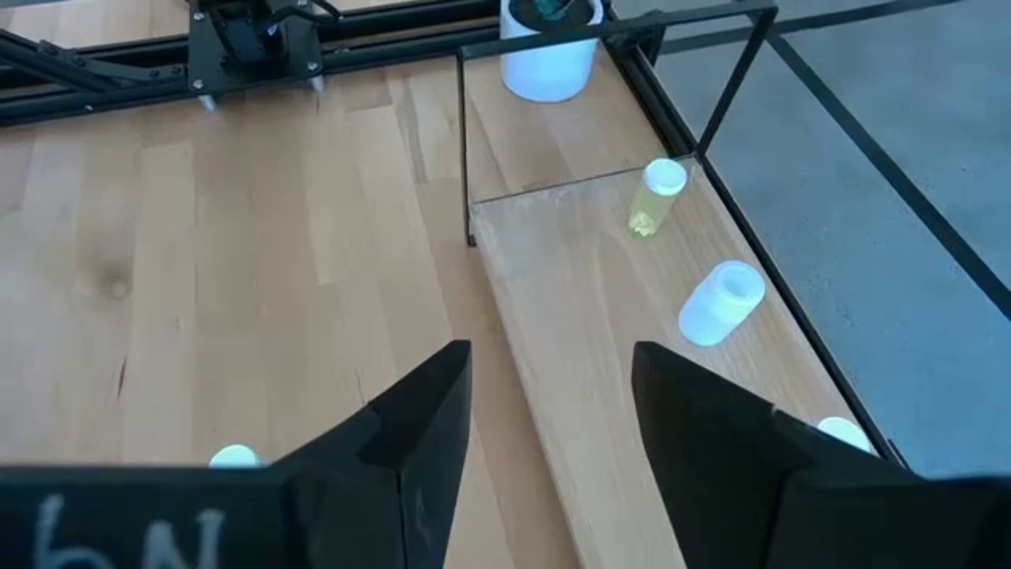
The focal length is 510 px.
Prompt: Is the measured width of the yellowish bottle located at (x=665, y=176) below 40 millimetres? (yes/no)
Response: yes

Prompt: With an aperture of 20 millimetres, is the gripper too narrow for the white bottle located at (x=729, y=294)? (yes/no)
Response: yes

Prompt: When the white bottle located at (x=729, y=294) is moved to the yellowish bottle located at (x=665, y=176), is the motion up or down in the image?
Response: up

